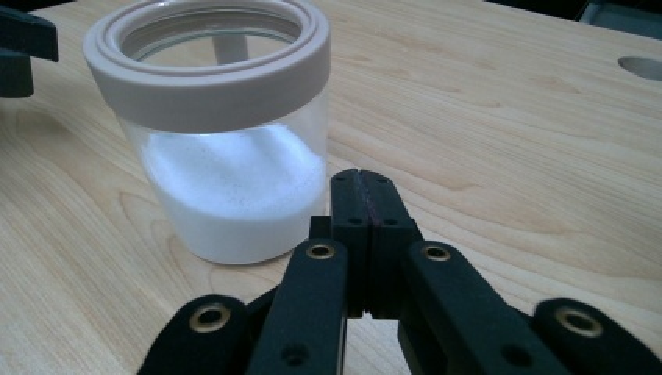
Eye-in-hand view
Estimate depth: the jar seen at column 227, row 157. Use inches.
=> 4.3 in.
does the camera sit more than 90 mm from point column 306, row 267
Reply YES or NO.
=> NO.
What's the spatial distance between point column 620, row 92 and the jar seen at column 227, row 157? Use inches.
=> My estimate is 12.6 in.
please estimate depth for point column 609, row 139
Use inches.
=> The depth is 9.0 in.
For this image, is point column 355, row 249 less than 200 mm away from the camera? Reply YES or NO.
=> YES.
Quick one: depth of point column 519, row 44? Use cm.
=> The camera is 33.3 cm from point column 519, row 44.
